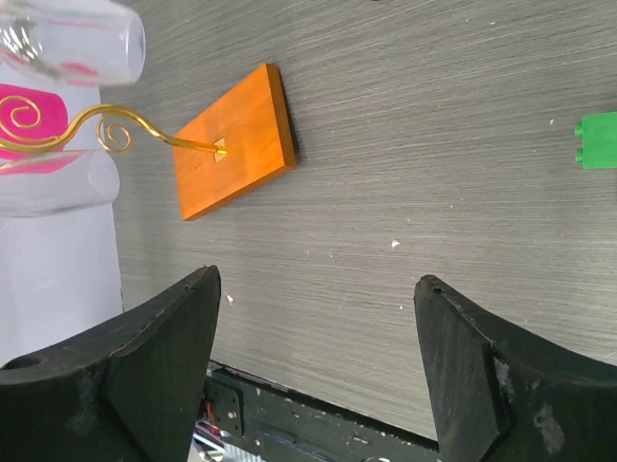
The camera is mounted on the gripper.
How far does point (438,86) lie from the point of view of this shot (millimetres)? Just the number.
385
quick check: point (306,318) or point (182,20) closer to cam?
point (306,318)
What's the distance to point (125,291) from the camera position (millimetres)? Just the number.
839
For point (575,143) and point (79,358), which is farther from the camera?
point (575,143)
